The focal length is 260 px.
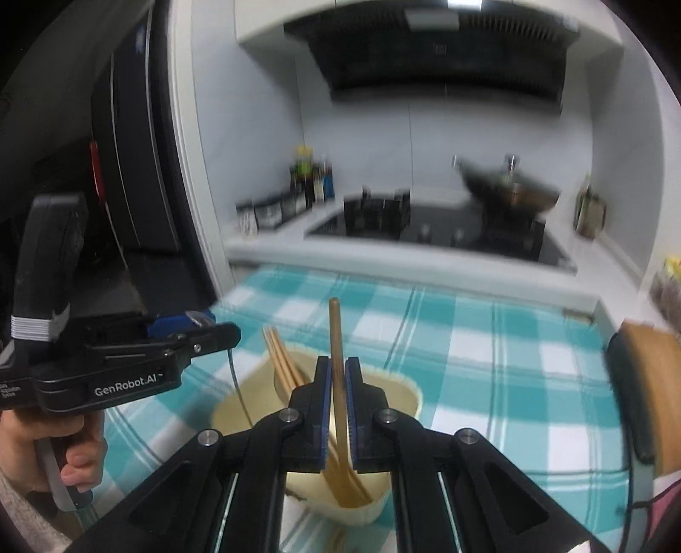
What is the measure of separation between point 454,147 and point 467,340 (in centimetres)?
79.7

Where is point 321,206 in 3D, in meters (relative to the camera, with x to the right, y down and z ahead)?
(-0.058, -0.346, 0.997)

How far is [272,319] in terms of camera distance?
0.514 m

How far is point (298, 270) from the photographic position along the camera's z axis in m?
0.666

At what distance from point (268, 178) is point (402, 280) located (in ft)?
2.144

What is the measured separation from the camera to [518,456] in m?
0.217

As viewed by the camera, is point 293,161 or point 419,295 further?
point 293,161

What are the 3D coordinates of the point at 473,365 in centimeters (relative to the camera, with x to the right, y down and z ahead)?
(21.5, 11.2, 35.8)

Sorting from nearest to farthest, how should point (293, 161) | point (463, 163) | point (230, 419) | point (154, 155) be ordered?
point (230, 419) → point (463, 163) → point (154, 155) → point (293, 161)

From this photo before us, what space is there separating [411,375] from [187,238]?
0.731 m

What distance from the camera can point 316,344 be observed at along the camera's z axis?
1.456 ft

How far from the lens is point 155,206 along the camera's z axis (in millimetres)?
746

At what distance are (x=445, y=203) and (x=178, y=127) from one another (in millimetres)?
952

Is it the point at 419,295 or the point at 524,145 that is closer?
the point at 419,295

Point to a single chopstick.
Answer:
(334, 331)

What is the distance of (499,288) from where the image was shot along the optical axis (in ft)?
1.527

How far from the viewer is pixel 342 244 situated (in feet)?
2.140

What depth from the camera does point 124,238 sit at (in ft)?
3.433
